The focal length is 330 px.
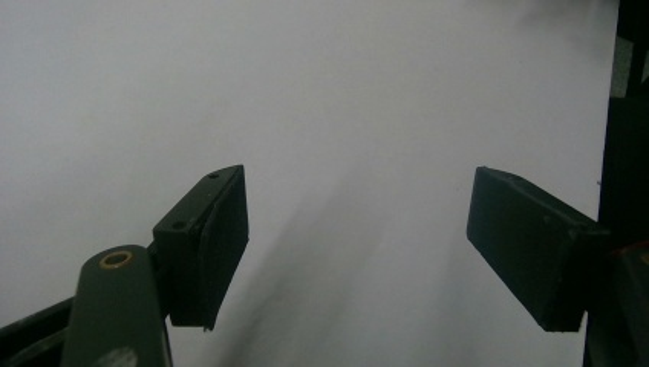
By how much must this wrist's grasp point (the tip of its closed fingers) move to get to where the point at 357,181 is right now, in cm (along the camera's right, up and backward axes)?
(0.6, 0.3, -4.5)

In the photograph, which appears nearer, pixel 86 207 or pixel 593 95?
pixel 86 207

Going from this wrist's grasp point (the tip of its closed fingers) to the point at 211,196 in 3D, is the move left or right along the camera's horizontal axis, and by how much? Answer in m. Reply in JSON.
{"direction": "left", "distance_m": 0.037}

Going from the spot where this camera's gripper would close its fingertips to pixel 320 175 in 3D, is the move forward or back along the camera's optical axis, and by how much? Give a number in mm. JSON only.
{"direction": "forward", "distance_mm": 44}

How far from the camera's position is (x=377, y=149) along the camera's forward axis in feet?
0.546

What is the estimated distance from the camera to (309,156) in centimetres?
16.0

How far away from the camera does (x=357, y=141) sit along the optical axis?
0.167m

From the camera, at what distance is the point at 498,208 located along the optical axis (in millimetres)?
89

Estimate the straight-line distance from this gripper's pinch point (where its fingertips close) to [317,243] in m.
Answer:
0.040

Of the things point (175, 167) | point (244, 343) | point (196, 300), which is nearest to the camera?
point (196, 300)

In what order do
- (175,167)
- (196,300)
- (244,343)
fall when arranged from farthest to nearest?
(175,167) → (244,343) → (196,300)

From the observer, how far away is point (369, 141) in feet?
0.551

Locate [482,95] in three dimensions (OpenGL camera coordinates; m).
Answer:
(0.092, 0.051, -0.193)

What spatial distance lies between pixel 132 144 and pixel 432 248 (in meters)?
0.143

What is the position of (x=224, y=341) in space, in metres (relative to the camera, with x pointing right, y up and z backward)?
(-0.037, -0.057, -0.120)

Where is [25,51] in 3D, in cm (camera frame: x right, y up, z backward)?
(-15.2, 6.7, -16.7)

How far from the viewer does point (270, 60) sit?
0.185 m

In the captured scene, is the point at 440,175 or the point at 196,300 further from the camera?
the point at 440,175

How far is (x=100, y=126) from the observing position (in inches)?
6.03

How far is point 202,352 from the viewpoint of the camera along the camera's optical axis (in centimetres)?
11.8

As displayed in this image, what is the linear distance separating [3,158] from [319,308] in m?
0.149

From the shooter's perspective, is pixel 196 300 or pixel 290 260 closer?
pixel 196 300

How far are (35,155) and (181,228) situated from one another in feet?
0.406

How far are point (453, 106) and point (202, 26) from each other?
0.493 feet

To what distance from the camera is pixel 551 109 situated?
0.194 m

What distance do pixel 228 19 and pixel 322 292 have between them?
16.5cm
